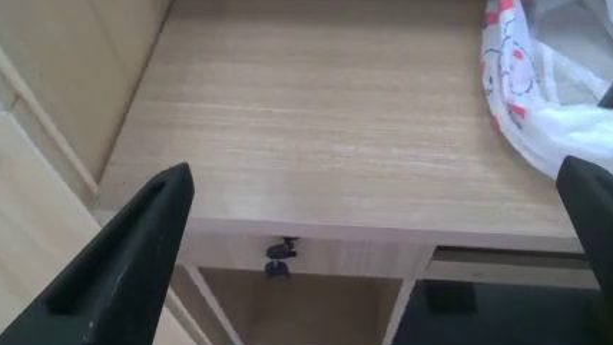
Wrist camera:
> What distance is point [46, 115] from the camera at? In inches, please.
14.4
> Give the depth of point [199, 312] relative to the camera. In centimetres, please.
76.4
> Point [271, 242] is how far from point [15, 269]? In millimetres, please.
346
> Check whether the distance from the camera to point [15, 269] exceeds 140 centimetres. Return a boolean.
false
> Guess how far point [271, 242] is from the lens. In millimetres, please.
458
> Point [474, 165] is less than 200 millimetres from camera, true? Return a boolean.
false
